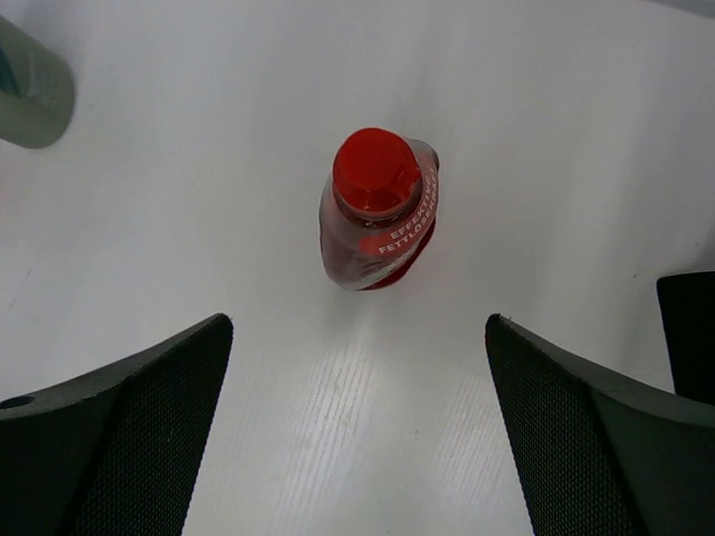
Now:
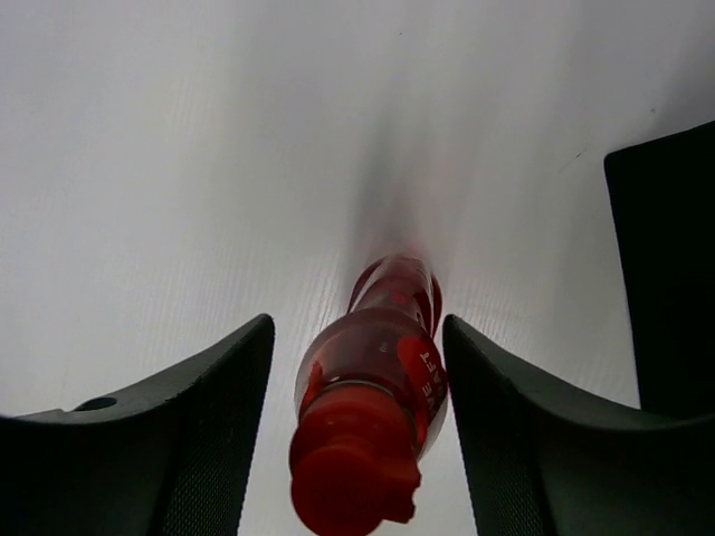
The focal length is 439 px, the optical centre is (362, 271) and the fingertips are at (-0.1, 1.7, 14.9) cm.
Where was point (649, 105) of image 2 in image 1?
[695, 240]
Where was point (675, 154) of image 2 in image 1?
out of view
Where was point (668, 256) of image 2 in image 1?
out of view
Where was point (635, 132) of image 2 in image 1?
[682, 261]
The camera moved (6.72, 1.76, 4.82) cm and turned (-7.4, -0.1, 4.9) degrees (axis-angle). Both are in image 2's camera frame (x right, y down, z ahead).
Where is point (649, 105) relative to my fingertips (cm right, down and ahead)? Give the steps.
Same point in image 1: (695, 240)
Lens distortion: small
Corrected for the turn = (695, 240) rotated by (7.4, 0.1, -4.9) degrees = (697, 153)
Parallax in x = 697 - 649 = 48 px
Pixels from centre = 697 - 362 = 335 px
Depth = (focal length * move right - pixels from centre * move ahead) / parallax = (439 * 6.72 - 335 * 4.82) / 48 = (2950.08 - 1614.7) / 48 = 1335.38 / 48 = 27.8 cm
Right of the camera ≈ 18.4 cm
Down from the camera ≈ -10.7 cm
From the fingertips = (right, down, depth) - fingertips = (18.4, -10.7, 27.8) - (-0.1, 1.7, 14.9) = (18.5, -12.4, 12.9) cm
Would closing now pinch that exact spot? no
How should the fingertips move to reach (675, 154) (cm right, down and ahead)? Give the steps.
Same point in image 1: out of view, so can't triangulate
Depth ≈ 25.6 cm
Right of the camera ≈ 18.5 cm
Down from the camera ≈ -6.9 cm
From the fingertips = (right, down, depth) - fingertips = (18.5, -6.9, 25.6) - (-0.1, 1.7, 14.9) = (18.6, -8.6, 10.7) cm
Would closing now pinch that exact spot? no
